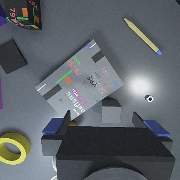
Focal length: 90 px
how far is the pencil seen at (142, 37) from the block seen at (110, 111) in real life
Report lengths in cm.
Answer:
19.8cm
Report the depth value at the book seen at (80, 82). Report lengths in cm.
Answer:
25.0cm
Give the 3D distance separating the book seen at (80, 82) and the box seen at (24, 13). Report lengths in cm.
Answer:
17.5cm
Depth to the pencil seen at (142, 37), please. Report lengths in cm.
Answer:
22.3cm
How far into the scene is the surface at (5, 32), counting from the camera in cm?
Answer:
24.8cm
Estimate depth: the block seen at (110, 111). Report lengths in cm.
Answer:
23.6cm
